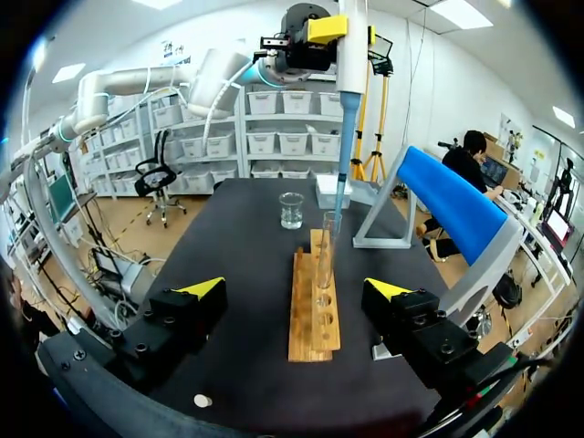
The point at x=416, y=132 or the test tube at x=325, y=256, which one's closer?
Answer:
the test tube at x=325, y=256
What's the depth of the point at x=174, y=218 in this frame? Use metres.
Answer:
approx. 1.84 metres
camera to the point at x=181, y=195 distance pls
Use metres.
Answer:
approx. 2.28 metres
which is deeper the point at x=200, y=190 or the point at x=249, y=101
Answer:
the point at x=200, y=190
How much is the distance from the point at x=287, y=154 to the test tube at x=325, y=256? Use metres.
Answer:
approx. 1.77 metres
